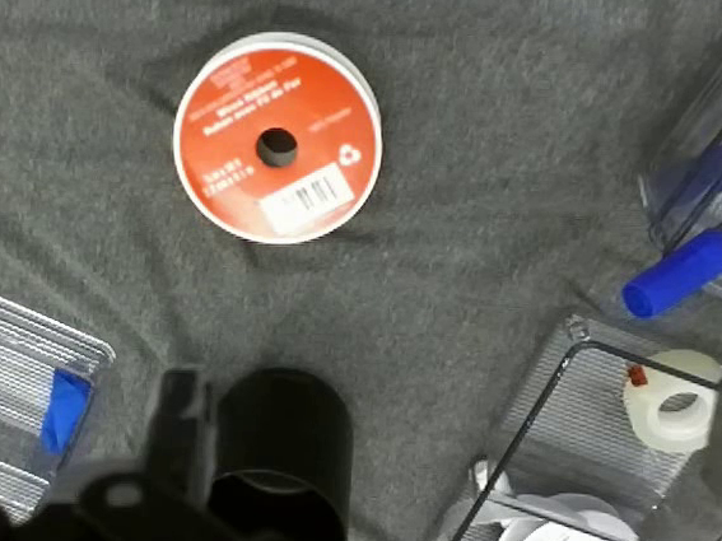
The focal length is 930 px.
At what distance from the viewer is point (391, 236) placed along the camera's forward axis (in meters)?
0.50

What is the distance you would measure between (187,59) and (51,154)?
0.09 m

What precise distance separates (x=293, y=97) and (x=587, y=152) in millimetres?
149

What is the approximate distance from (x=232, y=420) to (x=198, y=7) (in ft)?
0.68

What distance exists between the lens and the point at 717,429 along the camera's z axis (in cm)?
16.5

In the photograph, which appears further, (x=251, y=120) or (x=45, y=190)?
(x=45, y=190)

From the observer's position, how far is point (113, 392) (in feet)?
1.81

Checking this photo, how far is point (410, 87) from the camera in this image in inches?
18.17

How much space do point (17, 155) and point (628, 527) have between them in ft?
1.34

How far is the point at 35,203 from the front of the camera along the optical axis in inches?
19.56

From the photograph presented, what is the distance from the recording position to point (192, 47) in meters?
0.46

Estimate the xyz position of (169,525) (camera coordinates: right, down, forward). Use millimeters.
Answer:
(-22, 30, 107)

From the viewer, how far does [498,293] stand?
513 millimetres

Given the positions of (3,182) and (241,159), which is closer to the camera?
(241,159)

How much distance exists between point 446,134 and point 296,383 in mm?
154

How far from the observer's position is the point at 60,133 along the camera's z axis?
47.8cm

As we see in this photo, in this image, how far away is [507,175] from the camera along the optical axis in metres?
0.48

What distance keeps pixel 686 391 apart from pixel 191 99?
302mm

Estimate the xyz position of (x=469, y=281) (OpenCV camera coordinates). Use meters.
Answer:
(0.058, 0.006, 0.510)

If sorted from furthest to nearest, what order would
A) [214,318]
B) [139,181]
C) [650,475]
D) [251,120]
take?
[650,475] > [214,318] > [139,181] > [251,120]

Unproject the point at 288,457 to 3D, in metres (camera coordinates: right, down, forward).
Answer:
(-0.035, 0.090, 0.444)

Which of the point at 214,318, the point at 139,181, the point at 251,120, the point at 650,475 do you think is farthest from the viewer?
the point at 650,475

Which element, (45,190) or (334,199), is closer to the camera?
(334,199)
